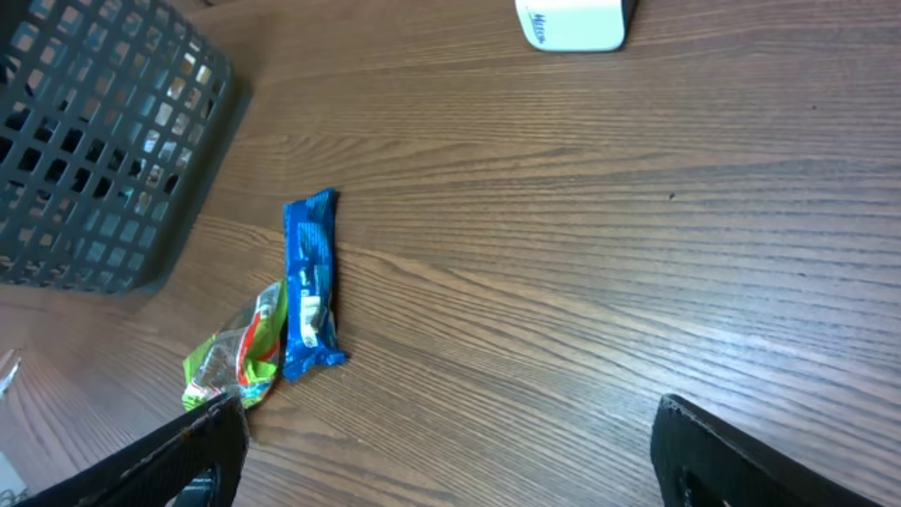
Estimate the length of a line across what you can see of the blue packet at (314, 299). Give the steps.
Real span ≈ 17.0 cm
Edges: (314, 196), (314, 364)
Span in pixels = 364 − 196 = 168 px
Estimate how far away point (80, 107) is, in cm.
47.7
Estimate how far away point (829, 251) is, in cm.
26.8
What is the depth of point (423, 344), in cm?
38.6
